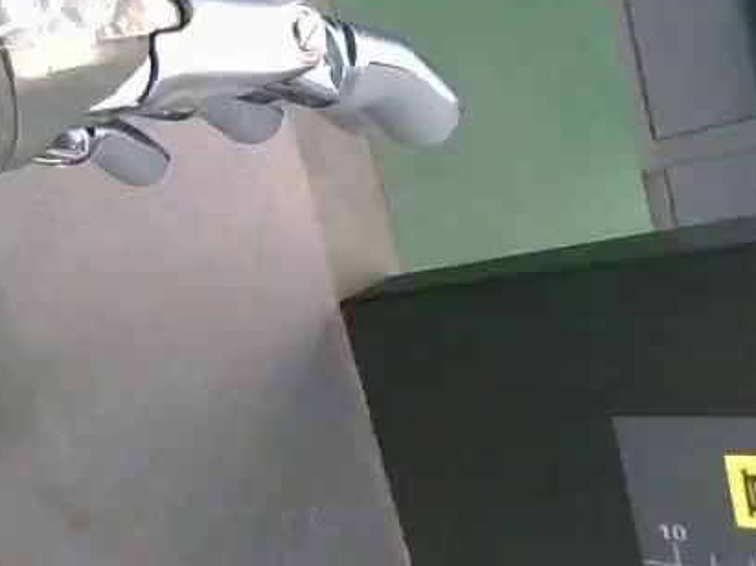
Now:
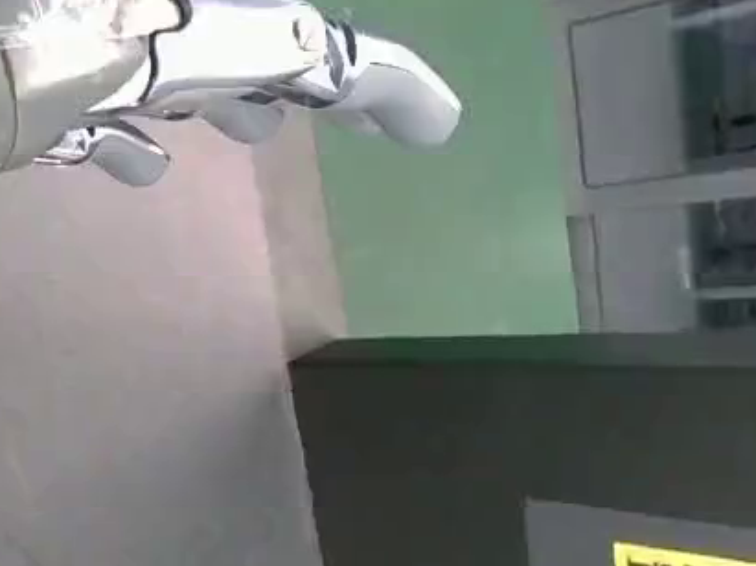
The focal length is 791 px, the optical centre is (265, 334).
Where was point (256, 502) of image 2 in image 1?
[318, 453]
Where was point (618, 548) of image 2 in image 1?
[731, 461]
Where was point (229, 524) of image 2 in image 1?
[290, 477]
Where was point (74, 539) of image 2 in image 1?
[119, 494]
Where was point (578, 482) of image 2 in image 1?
[675, 391]
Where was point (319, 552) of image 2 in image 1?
[393, 506]
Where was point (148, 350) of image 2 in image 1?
[183, 291]
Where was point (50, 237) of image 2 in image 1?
[64, 172]
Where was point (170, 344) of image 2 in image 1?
[207, 285]
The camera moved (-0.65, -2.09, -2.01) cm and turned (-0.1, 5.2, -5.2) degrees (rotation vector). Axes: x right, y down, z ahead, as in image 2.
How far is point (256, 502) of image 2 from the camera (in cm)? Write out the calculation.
Match in image 1: (318, 453)
Lens distortion: small
With the camera's turn undone = (318, 453) rotated by (0.1, -5.2, 5.2) degrees = (235, 452)
Parallax in y = 452 − 502 = -50 px
Pixels from centre = 452 − 334 = 118 px
Depth = (focal length × move down − pixels from centre × move ahead) / parallax = (791 × (-2.09) − 118 × (-2.01)) / (-50) = (-1653.19 − (-237.18)) / (-50) = -1416.01 / (-50) = 28.3 cm
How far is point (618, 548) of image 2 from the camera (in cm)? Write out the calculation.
Match in image 1: (731, 461)
Lens distortion: small
With the camera's turn undone = (731, 461) rotated by (0.1, -5.2, 5.2) degrees = (626, 490)
Parallax in y = 490 − 548 = -58 px
Pixels from centre = 490 − 334 = 156 px
Depth = (focal length × move down − pixels from centre × move ahead) / parallax = (791 × (-2.09) − 156 × (-2.01)) / (-58) = (-1653.19 − (-313.56)) / (-58) = -1339.63 / (-58) = 23.1 cm
